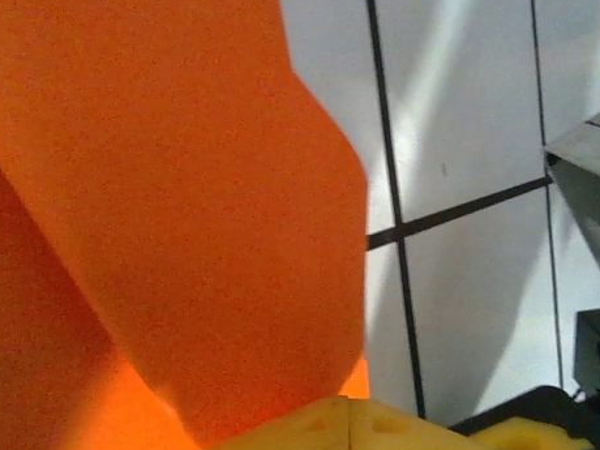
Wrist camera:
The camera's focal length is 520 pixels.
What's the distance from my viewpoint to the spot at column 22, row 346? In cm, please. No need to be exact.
7 cm from the camera.
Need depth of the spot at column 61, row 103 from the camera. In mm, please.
The camera is 78 mm from the spot at column 61, row 103.
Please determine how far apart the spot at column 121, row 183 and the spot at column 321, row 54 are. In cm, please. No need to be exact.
Approximately 5 cm.
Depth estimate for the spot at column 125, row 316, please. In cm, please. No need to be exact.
Close to 8 cm.
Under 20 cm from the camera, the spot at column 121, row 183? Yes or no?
Yes
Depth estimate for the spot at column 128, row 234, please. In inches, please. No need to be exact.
About 3 in.
